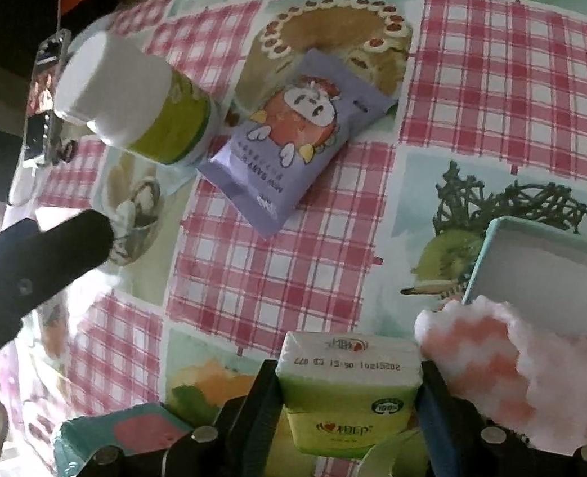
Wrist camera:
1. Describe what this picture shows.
A black gripper holds a green and white item above a patterned tablecloth, with a purple packet, a white-capped container and a fluffy pink and white cloth nearby.
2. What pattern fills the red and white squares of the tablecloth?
Gingham checks
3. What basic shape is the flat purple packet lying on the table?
Rectangular
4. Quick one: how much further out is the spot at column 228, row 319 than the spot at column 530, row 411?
roughly 0.109 m
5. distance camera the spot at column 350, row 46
roughly 0.190 m
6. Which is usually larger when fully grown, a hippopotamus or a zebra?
A hippopotamus
